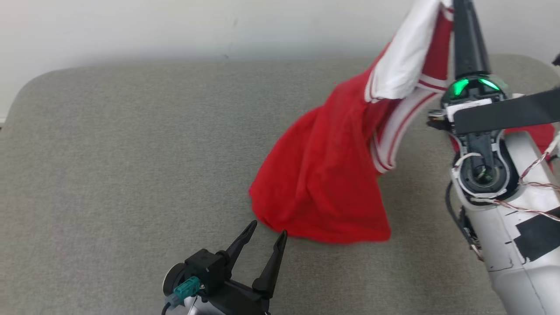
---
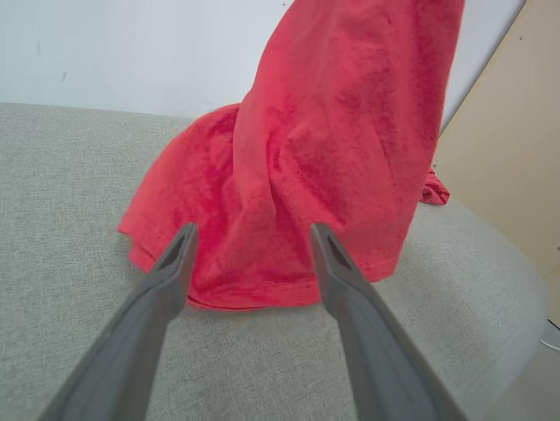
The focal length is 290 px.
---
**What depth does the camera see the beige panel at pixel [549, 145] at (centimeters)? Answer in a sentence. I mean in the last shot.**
The z-distance from the camera to the beige panel at pixel [549, 145] is 85.7 centimeters.

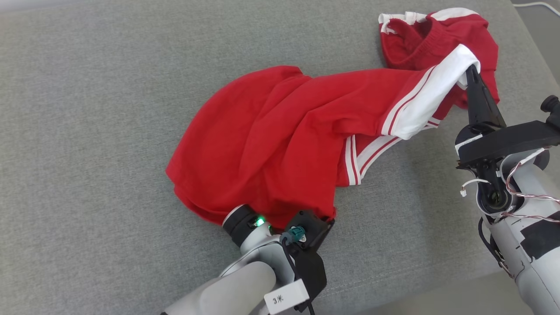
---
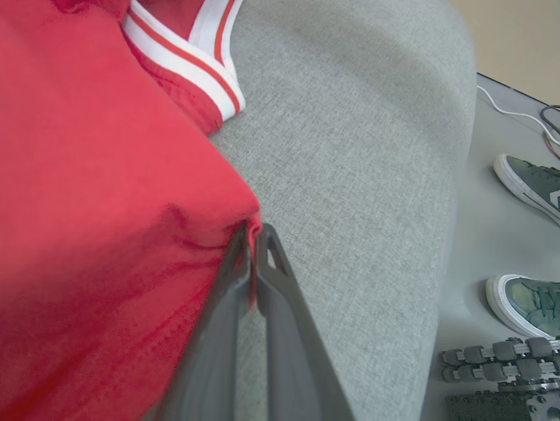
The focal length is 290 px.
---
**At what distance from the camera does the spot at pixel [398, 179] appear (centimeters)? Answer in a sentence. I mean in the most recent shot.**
The spot at pixel [398, 179] lies at roughly 15.4 centimeters from the camera.

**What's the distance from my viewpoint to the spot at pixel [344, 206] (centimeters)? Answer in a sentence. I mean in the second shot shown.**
The distance between the camera and the spot at pixel [344, 206] comes out to 19.2 centimeters.

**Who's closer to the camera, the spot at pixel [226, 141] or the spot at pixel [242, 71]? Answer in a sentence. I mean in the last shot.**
Comparing the spot at pixel [226, 141] and the spot at pixel [242, 71], the smaller distance from the camera belongs to the spot at pixel [226, 141].

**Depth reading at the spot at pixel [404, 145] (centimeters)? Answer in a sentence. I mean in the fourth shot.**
The distance between the camera and the spot at pixel [404, 145] comes out to 16.9 centimeters.

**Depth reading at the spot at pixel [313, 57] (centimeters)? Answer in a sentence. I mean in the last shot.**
By my estimate, the spot at pixel [313, 57] is 18.2 centimeters from the camera.

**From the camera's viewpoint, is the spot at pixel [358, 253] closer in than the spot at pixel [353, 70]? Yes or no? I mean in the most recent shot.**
Yes

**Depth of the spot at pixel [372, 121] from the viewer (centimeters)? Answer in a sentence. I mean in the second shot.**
Measured from the camera, the spot at pixel [372, 121] is 18.2 centimeters away.

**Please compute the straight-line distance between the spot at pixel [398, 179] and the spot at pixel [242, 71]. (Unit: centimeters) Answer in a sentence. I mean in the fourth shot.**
The actual distance between the spot at pixel [398, 179] and the spot at pixel [242, 71] is close to 10.2 centimeters.

